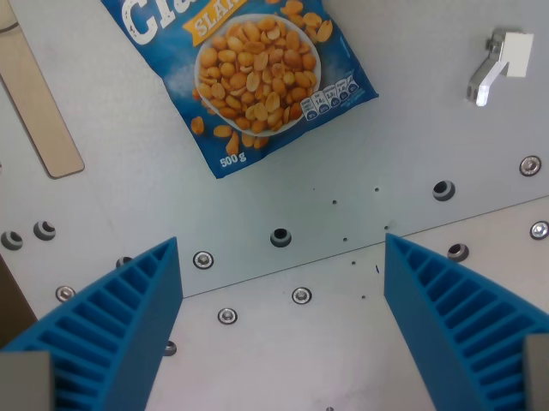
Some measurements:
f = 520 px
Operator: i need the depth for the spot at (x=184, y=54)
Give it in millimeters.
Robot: 292 millimeters
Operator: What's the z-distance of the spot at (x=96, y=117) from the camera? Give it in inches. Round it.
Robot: 12 inches
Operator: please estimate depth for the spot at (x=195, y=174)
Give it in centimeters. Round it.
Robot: 33 centimeters
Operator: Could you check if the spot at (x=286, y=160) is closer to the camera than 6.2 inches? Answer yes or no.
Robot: No
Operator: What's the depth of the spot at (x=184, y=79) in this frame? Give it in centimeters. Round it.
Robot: 30 centimeters
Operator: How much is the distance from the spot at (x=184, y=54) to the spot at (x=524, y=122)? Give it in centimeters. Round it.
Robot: 21 centimeters
